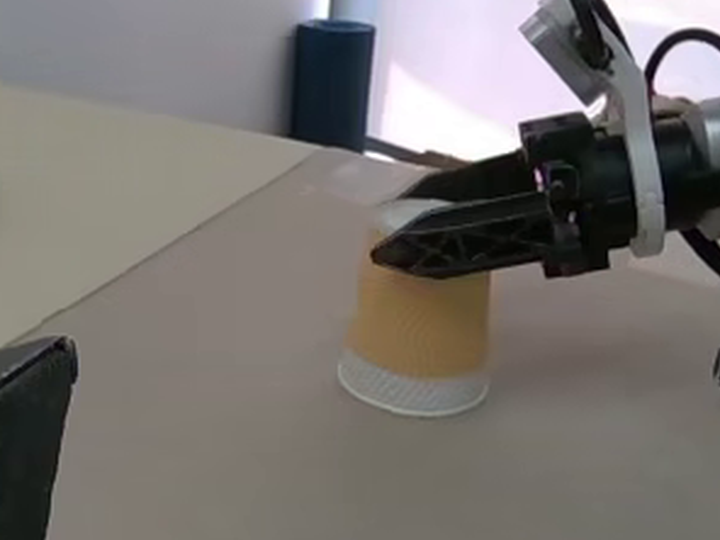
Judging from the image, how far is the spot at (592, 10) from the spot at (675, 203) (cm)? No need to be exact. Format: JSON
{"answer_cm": 9}

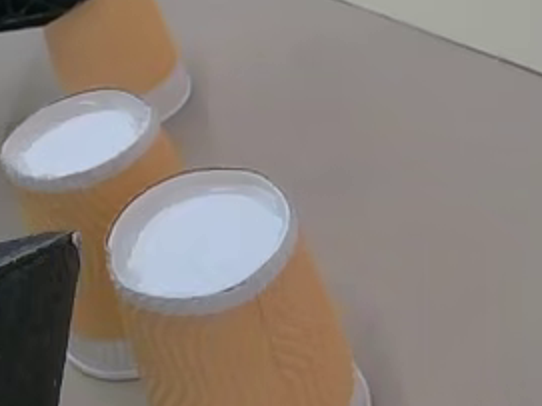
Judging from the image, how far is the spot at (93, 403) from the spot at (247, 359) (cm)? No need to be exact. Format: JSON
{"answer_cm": 10}

